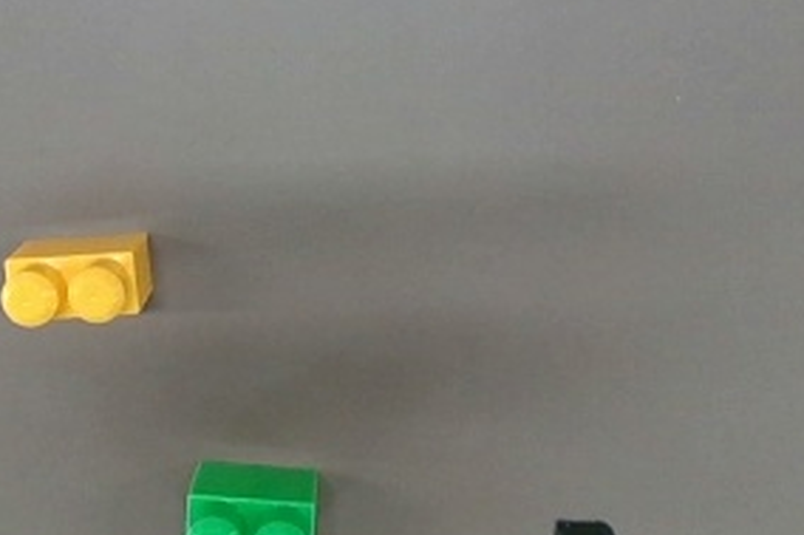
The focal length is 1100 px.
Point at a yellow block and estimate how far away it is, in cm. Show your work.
Position in the image: (72, 275)
Edges: (3, 286), (152, 274)
Span in pixels = sqrt((152 - 3)**2 + (286 - 274)**2) = 149 px
Physical span ~ 7.0 cm
Distance = focal length * physical span / span in pixels = 1100 * 7.0 / 149 = 51.7 cm
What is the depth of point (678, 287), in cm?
55.0
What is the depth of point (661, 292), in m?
0.551
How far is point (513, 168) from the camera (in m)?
0.543
